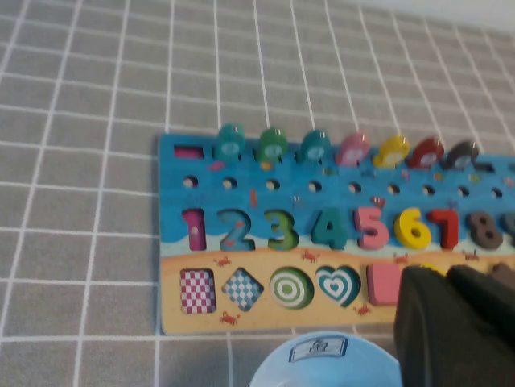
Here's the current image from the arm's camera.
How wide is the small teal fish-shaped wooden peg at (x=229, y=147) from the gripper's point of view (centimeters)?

2.4

